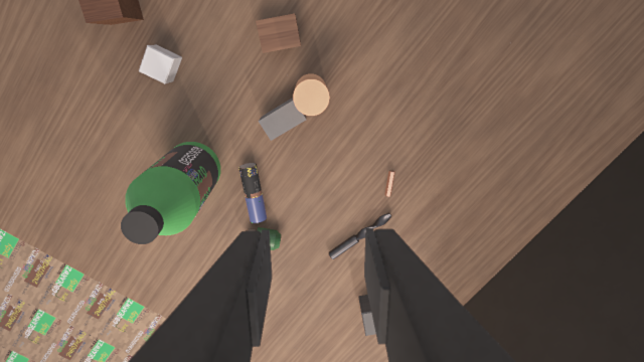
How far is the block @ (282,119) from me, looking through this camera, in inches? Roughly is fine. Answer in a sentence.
Looking through the camera, the block @ (282,119) is about 17 in away.
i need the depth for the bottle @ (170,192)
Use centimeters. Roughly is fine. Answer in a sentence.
From the viewpoint of this photo, the bottle @ (170,192) is 34 cm away.
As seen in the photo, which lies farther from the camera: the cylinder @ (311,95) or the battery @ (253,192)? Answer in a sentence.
In terms of distance to the camera, between the cylinder @ (311,95) and the battery @ (253,192) the larger belongs to the battery.
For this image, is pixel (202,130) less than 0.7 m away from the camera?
yes
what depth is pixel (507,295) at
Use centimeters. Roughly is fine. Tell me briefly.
From the lens, pixel (507,295) is about 78 cm away.
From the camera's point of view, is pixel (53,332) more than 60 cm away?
yes
